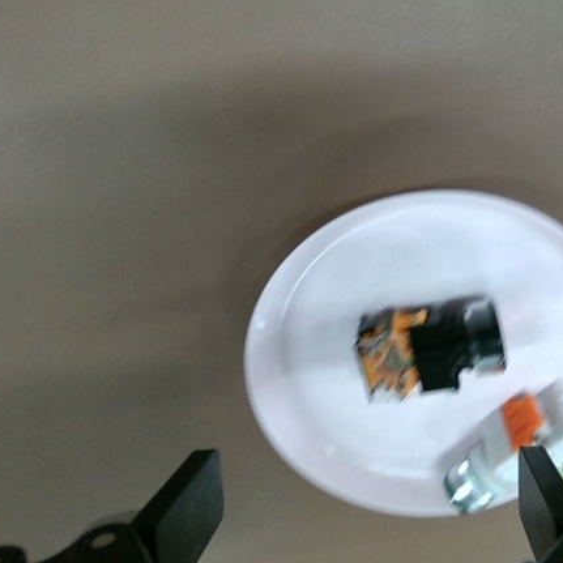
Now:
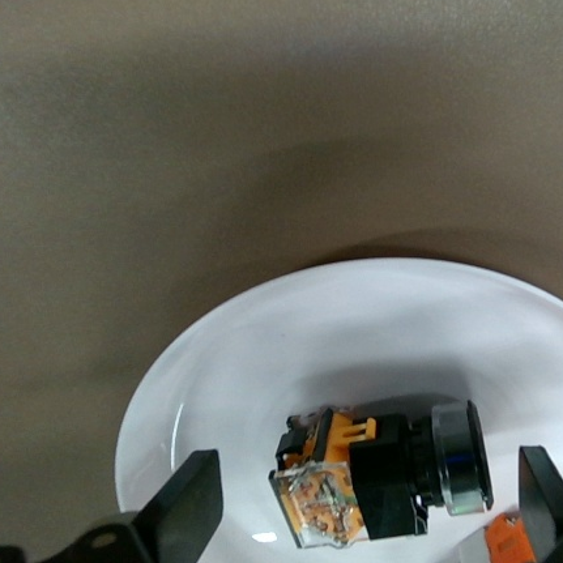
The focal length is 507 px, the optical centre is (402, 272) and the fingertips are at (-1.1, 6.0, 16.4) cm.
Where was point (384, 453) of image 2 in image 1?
[432, 331]
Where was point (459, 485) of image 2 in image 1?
[485, 350]
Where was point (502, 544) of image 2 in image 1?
[513, 415]
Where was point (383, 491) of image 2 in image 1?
[432, 356]
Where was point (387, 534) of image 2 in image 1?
[434, 387]
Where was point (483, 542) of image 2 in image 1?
[500, 417]
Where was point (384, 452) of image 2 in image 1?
[432, 331]
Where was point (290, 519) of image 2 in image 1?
[365, 377]
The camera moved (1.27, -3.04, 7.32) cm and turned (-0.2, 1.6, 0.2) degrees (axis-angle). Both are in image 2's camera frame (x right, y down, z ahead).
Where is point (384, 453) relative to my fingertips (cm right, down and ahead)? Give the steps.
In image 1: (432, 331)
Lens distortion: small
Without the rotation = (432, 331) rotated by (0.2, -1.6, -0.2) degrees = (418, 329)
Shift in y = 329 - 453 = -124 px
Pixels from centre = 329 - 272 = 57 px
Depth = (focal length × move down - pixels from centre × move ahead) / shift = (507 × (-3.04) - 57 × 7.32) / (-124) = (-1541.28 - 417.24) / (-124) = -1958.52 / (-124) = 15.8 cm
Right of the camera = (x - centre x) × depth / focal length = (384 - 402) × 15.8 / 507 = -0.6 cm
Down from the camera = (y - centre y) × depth / focal length = (453 - 272) × 15.8 / 507 = 5.6 cm
Offset = (right, down, depth) - fingertips = (-0.6, 5.6, 15.8) - (-1.1, 6.0, 16.4) = (0.5, -0.4, -0.6) cm
Between the fingers? yes
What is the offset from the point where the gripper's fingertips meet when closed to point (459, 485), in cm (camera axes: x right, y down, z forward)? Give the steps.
In image 1: (485, 350)
Lens distortion: small
Without the rotation = (485, 350) rotated by (0.2, -1.6, -0.2) degrees = (471, 348)
Shift in y = 348 - 485 = -137 px
Pixels from centre = 348 - 272 = 76 px
Depth = (focal length × move down - pixels from centre × move ahead) / shift = (507 × (-3.04) - 76 × 7.32) / (-137) = (-1541.28 - 556.32) / (-137) = -2097.6 / (-137) = 15.3 cm
Right of the camera = (x - centre x) × depth / focal length = (459 - 402) × 15.3 / 507 = 1.7 cm
Down from the camera = (y - centre y) × depth / focal length = (485 - 272) × 15.3 / 507 = 6.4 cm
Offset = (right, down, depth) - fingertips = (1.7, 6.4, 15.3) - (-1.1, 6.0, 16.4) = (2.8, 0.4, -1.1) cm
Between the fingers? maybe
